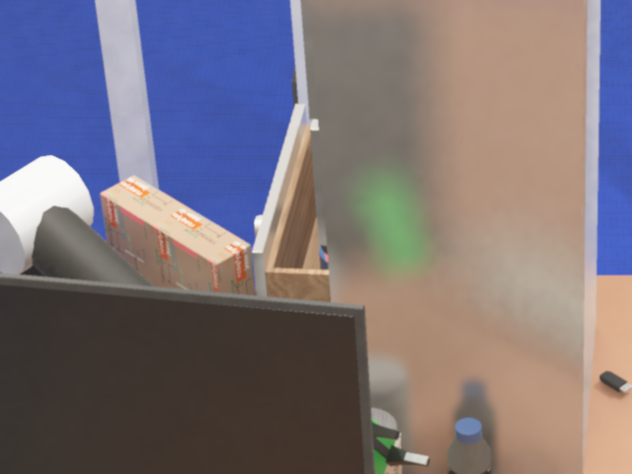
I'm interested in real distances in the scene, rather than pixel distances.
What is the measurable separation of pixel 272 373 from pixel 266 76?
9.887 feet

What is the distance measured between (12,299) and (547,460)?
28.13 inches

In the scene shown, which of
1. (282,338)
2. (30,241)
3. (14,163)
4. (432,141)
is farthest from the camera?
(14,163)

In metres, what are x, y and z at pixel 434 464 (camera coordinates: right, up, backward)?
(0.139, -0.268, -2.610)

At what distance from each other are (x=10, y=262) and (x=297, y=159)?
1.223ft

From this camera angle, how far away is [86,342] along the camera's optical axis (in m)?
2.211

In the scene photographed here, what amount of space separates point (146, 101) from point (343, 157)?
7.171 feet

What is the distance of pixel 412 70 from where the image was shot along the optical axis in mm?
2297

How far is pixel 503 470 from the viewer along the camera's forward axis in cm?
259.9

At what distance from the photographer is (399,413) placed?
257.2 cm

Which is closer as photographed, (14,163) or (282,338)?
(282,338)

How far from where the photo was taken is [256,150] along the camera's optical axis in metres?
4.896

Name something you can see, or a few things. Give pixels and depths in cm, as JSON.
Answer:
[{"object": "bottle", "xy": [469, 449], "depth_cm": 252.1}]

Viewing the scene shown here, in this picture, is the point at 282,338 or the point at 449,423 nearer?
the point at 282,338

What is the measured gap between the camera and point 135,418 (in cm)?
225.7

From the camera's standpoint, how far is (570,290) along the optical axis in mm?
2432

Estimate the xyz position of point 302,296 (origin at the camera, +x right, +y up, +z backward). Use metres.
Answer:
(-0.015, -0.068, -2.511)

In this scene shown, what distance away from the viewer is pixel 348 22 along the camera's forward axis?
227.4 centimetres
